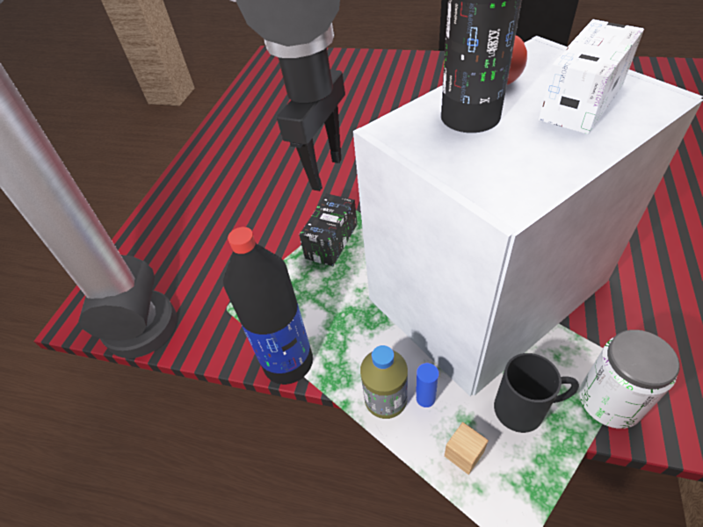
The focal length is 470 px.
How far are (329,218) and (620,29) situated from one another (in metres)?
0.551

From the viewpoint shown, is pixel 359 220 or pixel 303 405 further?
pixel 303 405

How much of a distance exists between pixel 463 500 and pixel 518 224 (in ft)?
1.322

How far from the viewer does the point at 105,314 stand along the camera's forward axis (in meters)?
0.758

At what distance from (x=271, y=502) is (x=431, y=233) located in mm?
981

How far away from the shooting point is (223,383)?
0.819m

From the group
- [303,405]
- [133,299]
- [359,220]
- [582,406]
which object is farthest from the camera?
[303,405]

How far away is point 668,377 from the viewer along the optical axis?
0.595 metres

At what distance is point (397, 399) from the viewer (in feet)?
2.260

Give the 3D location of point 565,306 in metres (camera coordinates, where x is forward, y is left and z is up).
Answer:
(0.772, -0.350, -0.070)

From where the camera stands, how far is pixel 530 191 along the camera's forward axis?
50.8cm

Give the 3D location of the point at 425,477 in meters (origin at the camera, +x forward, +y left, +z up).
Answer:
(0.672, -0.106, -0.304)

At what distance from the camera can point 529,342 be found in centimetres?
76.6

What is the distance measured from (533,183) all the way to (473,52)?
15.6 cm

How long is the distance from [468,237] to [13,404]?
63.33 inches

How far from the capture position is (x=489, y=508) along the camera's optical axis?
2.096 ft

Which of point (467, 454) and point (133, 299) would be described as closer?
point (467, 454)

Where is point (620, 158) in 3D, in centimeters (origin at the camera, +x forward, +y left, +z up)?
(53.0, -30.2, 11.8)

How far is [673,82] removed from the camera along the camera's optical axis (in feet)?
4.159

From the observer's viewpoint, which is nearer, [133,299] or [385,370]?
[385,370]

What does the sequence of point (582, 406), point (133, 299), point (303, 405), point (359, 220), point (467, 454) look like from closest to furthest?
point (467, 454) < point (582, 406) < point (133, 299) < point (359, 220) < point (303, 405)

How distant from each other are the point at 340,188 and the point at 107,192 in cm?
152.0

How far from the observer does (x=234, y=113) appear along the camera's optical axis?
135.4cm
